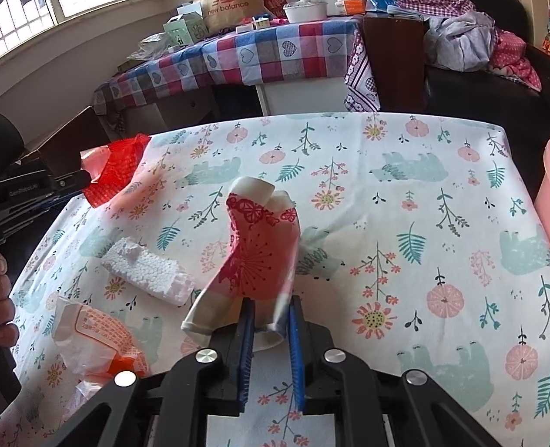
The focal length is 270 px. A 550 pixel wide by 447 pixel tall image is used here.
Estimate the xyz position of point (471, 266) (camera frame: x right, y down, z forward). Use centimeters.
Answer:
(11.9, 2.4, 12.9)

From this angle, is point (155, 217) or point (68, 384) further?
point (155, 217)

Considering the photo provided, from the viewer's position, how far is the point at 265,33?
730 mm

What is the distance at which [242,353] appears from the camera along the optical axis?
8.0 centimetres

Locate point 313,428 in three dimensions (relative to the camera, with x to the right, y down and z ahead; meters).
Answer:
(0.018, 0.092, 0.095)

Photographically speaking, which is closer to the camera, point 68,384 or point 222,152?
point 68,384

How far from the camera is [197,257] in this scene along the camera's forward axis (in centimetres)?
17.9

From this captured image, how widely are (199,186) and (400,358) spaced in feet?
0.679

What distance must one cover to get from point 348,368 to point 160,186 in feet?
0.800

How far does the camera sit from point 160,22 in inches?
51.23

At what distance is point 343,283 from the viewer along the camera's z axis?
145mm

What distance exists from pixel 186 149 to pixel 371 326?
26.1cm

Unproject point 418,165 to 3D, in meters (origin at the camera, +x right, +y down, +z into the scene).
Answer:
(0.117, -0.049, 0.194)

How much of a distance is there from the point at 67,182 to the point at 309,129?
9.15 inches

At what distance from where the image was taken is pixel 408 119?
0.737 ft

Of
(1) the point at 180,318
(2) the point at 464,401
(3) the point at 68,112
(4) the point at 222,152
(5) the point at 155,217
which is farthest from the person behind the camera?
(3) the point at 68,112

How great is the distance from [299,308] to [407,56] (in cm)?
82.4

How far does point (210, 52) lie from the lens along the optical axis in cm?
81.8

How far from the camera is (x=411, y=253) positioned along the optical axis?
0.146 m

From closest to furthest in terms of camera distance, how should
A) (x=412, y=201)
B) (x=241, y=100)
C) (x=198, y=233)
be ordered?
(x=412, y=201)
(x=198, y=233)
(x=241, y=100)

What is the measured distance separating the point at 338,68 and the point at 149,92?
2.696 feet

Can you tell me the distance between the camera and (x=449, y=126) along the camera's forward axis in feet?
0.687

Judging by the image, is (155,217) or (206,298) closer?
(206,298)
